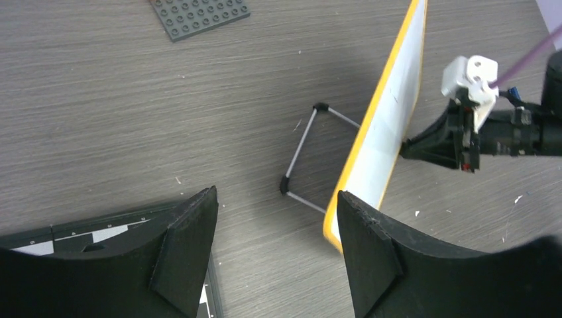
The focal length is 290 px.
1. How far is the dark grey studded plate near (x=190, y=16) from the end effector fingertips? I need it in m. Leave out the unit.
0.367
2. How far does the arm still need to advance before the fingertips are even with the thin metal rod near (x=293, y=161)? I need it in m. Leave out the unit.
0.185
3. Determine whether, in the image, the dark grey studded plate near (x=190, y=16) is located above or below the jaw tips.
above
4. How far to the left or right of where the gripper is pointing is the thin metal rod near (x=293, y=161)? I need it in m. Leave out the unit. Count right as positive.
0.022
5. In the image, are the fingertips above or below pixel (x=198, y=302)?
above
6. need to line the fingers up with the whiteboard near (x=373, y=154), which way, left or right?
right
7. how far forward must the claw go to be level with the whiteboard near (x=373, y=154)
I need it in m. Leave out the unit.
0.106
